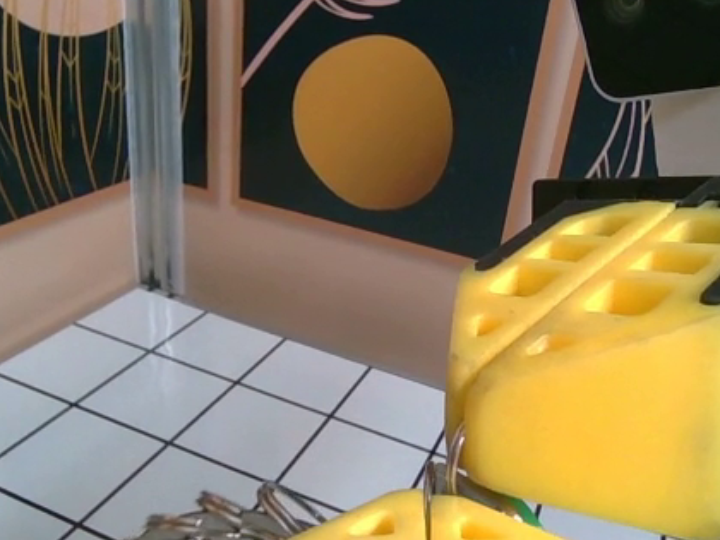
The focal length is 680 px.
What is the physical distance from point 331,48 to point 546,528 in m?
0.490

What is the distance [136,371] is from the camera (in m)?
0.660

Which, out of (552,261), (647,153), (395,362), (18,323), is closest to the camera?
(552,261)

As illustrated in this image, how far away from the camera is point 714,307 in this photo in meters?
0.087

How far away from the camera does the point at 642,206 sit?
0.411ft

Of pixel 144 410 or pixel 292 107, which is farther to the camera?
pixel 292 107

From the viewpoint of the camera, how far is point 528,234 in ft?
0.428

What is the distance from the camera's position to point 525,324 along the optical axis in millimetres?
98

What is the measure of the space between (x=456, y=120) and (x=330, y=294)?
0.838ft

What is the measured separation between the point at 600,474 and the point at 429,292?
25.65 inches

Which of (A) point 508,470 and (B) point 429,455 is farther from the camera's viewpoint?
(B) point 429,455

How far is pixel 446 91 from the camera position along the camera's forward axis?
65.7 cm

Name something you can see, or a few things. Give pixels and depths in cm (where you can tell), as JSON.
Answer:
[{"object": "aluminium post", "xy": [151, 74], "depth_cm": 75.6}, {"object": "green key", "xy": [530, 515]}]

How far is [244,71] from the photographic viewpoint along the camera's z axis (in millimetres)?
739

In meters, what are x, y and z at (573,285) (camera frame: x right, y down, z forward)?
(0.034, 0.002, 0.104)

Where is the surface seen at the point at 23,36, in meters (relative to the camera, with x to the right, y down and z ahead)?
(-0.297, -0.206, 0.626)

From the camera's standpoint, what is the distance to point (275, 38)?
2.326ft

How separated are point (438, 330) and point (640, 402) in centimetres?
66.6
